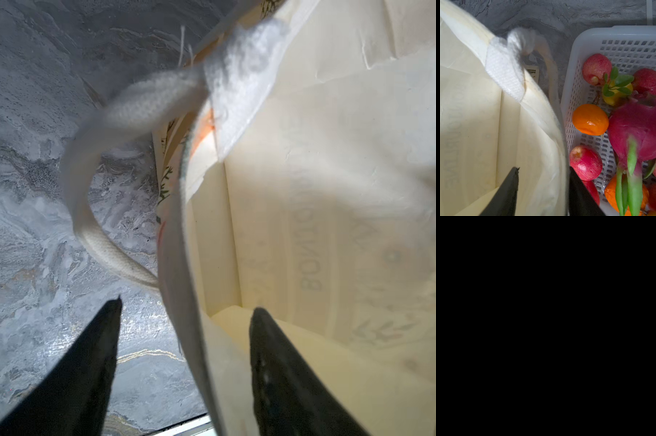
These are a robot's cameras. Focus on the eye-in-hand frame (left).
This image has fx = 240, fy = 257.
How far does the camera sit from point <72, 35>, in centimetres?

~28.1 cm.

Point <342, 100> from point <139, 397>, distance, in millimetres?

~392 mm.

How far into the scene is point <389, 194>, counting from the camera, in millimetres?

~272 mm.

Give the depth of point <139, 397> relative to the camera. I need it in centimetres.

~31.7 cm.

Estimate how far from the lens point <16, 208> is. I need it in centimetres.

~25.5 cm.

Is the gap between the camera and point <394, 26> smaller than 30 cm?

Yes.

